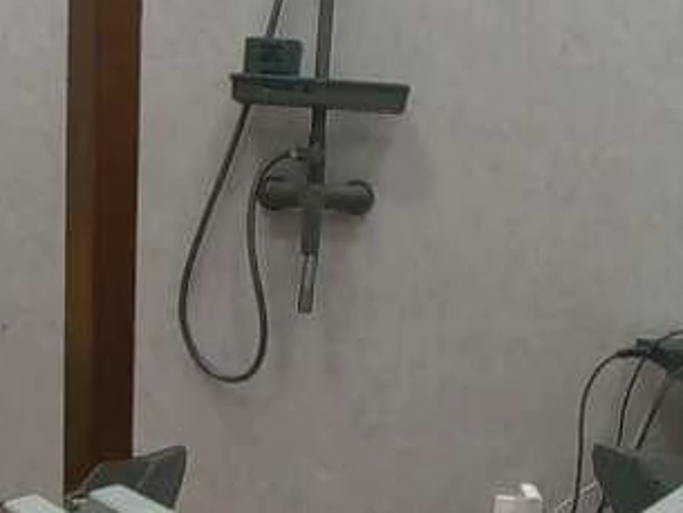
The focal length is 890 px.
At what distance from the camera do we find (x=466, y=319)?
1.530 metres

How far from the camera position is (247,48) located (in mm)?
1371

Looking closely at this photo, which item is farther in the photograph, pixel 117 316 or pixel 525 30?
pixel 525 30

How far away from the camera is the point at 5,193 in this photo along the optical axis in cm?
150.9

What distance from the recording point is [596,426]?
1.533 meters

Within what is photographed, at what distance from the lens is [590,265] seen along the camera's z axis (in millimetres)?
1518

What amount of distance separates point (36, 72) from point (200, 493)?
2.563ft

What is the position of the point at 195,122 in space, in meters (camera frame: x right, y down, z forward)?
(-0.246, -0.227, 1.494)

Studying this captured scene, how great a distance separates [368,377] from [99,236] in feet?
3.241

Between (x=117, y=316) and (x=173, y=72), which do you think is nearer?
(x=117, y=316)

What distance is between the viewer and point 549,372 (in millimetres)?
1539

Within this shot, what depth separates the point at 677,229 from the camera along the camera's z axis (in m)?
1.510

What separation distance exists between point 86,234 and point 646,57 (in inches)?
45.57

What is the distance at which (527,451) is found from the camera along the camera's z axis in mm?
1554

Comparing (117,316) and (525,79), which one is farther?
(525,79)

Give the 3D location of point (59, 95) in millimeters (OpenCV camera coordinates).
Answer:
(-464, -265, 1451)

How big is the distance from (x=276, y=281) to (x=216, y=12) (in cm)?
46.3

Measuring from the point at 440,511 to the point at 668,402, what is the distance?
0.441 m

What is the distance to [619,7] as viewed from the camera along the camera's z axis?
57.80 inches

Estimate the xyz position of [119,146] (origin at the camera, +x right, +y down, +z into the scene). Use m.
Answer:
(-0.152, -0.075, 0.605)

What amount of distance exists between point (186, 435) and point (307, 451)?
8.46 inches
